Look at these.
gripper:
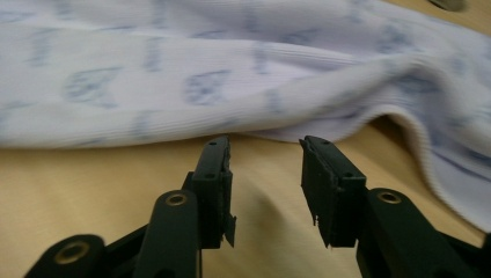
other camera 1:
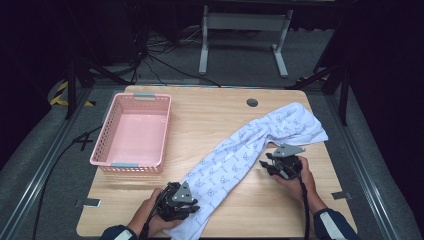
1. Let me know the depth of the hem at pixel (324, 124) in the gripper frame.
0.155 m
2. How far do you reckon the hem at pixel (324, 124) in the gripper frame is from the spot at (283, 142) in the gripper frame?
0.029 m
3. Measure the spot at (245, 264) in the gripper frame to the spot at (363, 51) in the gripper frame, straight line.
0.165 m
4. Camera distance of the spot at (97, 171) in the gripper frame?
0.127 m
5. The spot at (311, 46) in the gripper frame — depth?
0.180 m
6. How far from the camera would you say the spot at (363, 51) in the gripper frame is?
0.184 m
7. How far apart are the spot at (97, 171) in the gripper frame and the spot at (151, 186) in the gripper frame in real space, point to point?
0.028 m
